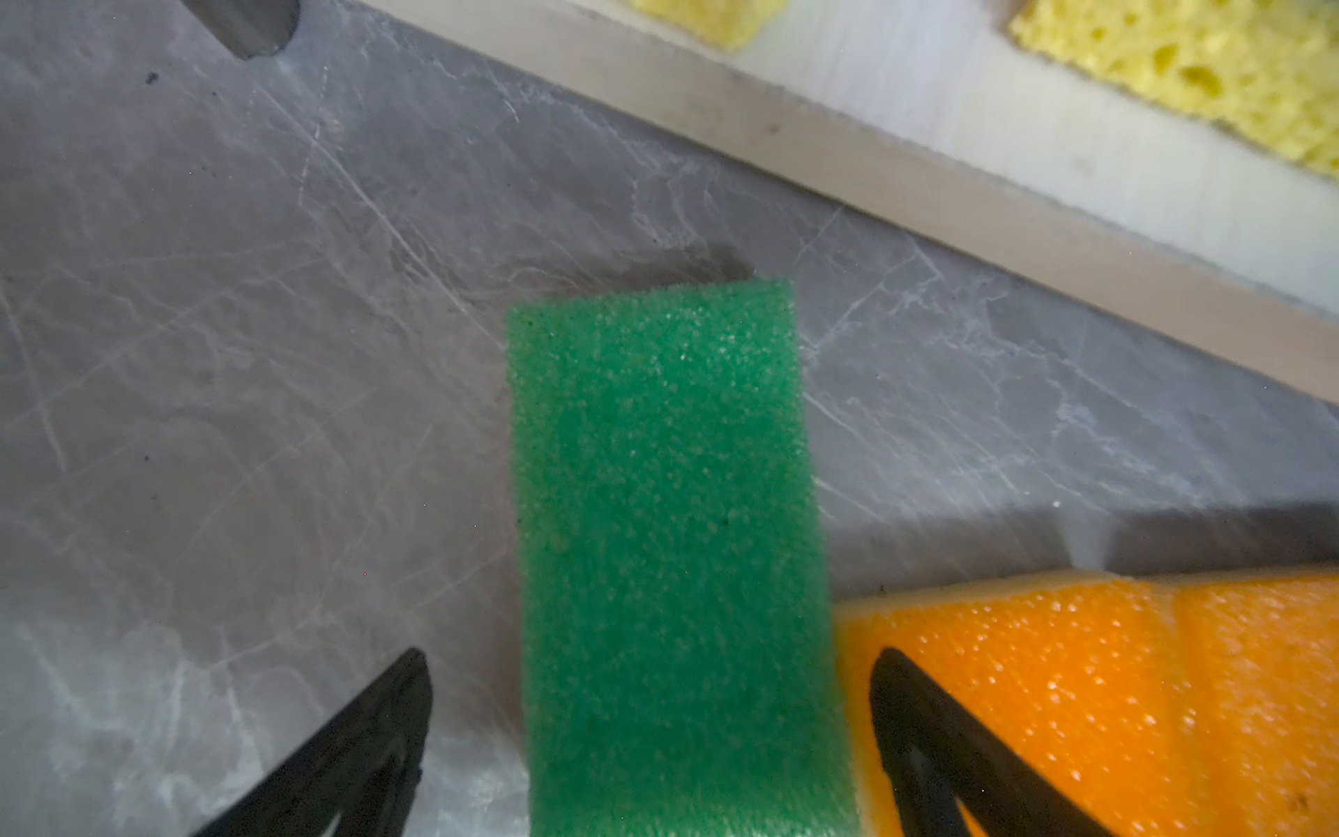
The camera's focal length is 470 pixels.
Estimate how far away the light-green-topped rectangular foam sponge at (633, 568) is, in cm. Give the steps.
Physical size ≈ 6.7 cm
Edge pixels: (523, 575), (822, 557)
Apparent size = √((822 - 523)² + (575 - 557)²) = 300 px
Distance from the camera = focal length · physical size / apparent size = 470 · 6.7 / 300 = 10.5 cm
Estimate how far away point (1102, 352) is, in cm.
13.0
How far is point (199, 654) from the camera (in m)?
0.116
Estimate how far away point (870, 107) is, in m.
0.067
